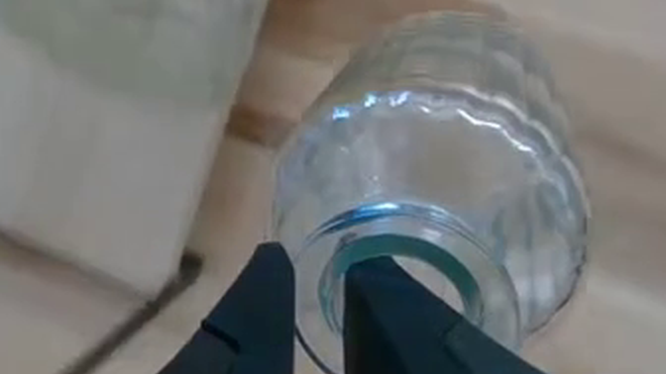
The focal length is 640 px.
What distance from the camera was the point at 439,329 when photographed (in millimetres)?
76

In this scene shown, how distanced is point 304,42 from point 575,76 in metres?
0.111

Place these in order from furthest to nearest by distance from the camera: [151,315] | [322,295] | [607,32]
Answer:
1. [151,315]
2. [607,32]
3. [322,295]

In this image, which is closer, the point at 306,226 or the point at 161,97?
the point at 306,226

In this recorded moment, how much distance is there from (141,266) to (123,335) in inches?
2.85

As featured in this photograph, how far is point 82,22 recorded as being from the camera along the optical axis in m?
0.243

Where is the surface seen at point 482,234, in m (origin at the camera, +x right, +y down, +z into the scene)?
(0.024, 0.007, 0.107)

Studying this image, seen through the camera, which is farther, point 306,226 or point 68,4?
point 68,4

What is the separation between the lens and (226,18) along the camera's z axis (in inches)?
9.31

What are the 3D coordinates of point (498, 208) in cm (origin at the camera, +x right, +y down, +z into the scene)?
(2.7, 0.3, 11.0)

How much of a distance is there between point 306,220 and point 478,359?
0.046 m

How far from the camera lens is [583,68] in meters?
0.267

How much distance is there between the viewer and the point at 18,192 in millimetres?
258

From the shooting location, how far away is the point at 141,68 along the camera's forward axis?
0.797ft

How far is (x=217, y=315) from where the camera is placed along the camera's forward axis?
0.077 m

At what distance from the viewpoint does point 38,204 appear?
0.258 m

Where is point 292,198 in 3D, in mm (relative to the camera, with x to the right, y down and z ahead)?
(-7, 2, 112)

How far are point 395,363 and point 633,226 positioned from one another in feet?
0.765

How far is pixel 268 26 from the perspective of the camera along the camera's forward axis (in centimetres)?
28.0

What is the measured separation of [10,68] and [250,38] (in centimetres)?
10.2

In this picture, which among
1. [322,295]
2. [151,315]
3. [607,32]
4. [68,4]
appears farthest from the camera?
[151,315]

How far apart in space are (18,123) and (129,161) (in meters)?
0.052
